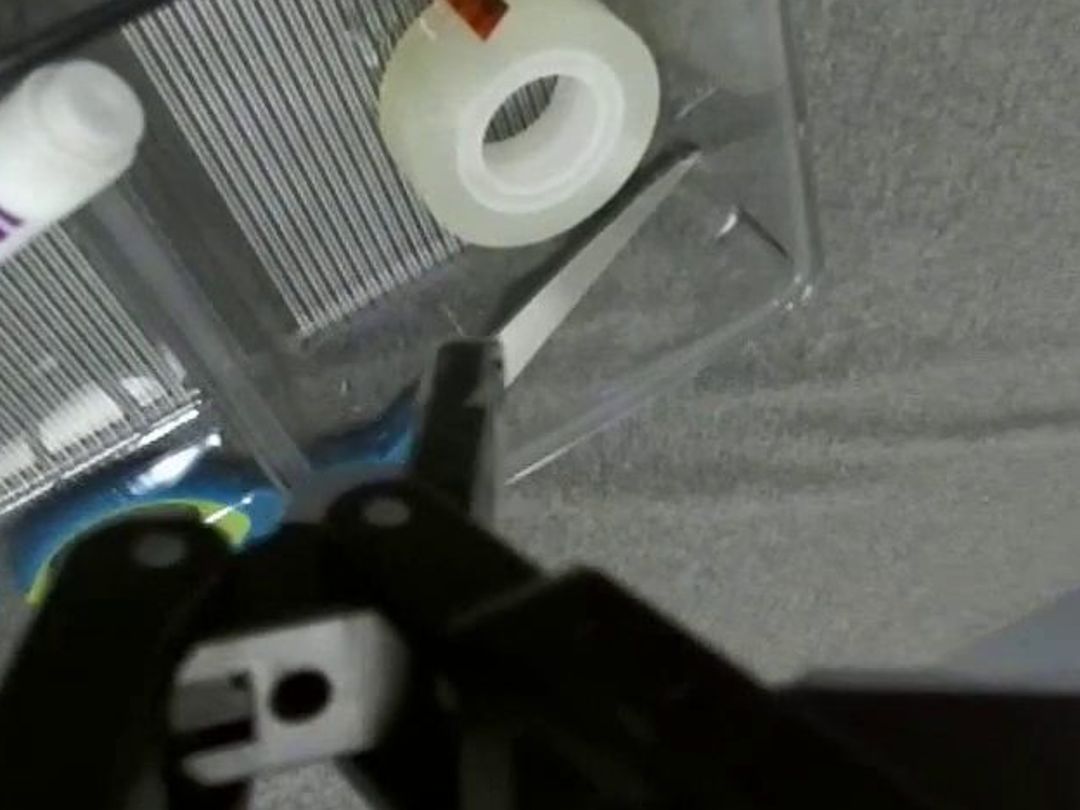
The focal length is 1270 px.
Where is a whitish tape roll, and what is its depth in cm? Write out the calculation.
Location: (520, 106)
Opposite edges: (419, 201), (610, 10)
Size in the image = sqrt((610 - 419)**2 + (201 - 10)**2) = 270 px
Actual size ~ 5.6 cm
Depth = focal length * actual size / size in the image = 1270 * 5.6 / 270 = 26.3 cm
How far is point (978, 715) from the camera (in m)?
0.093
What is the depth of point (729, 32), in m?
0.265
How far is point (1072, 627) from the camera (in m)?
0.710
